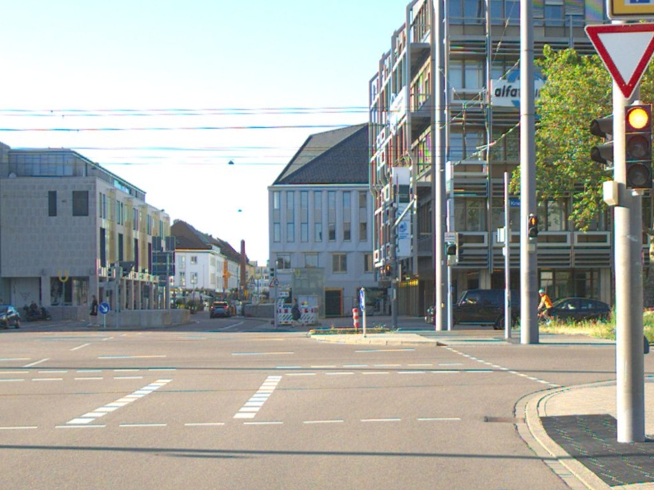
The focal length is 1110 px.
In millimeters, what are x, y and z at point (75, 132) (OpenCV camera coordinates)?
(-8134, -3447, 36704)

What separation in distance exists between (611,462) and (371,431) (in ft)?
10.3

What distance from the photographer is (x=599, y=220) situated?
6753 cm

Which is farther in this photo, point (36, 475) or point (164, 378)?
point (164, 378)

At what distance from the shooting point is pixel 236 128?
122 feet

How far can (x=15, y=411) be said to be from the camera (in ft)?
46.8

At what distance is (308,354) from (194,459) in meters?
15.7

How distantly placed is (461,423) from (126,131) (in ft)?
84.9

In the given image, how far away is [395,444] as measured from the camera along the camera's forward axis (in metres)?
11.1

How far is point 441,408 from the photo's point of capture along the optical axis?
14301 mm

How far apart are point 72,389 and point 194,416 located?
4.91 meters

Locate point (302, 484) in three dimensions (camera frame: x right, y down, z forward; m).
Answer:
(-0.20, 1.82, 8.85)

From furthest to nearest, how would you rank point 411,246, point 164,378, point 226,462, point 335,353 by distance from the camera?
point 411,246, point 335,353, point 164,378, point 226,462

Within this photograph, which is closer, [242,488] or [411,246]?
[242,488]

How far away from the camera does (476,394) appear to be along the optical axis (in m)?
16.4

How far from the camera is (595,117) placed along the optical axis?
5763 centimetres

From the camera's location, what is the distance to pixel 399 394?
641 inches

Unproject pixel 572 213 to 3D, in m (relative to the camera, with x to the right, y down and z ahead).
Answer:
(14.72, -1.81, 65.92)

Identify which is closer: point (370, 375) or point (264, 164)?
point (370, 375)

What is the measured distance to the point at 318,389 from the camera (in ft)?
57.4

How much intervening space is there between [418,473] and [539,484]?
1117 millimetres

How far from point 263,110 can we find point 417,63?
39680 millimetres

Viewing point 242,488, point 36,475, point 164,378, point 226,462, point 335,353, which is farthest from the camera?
point 335,353
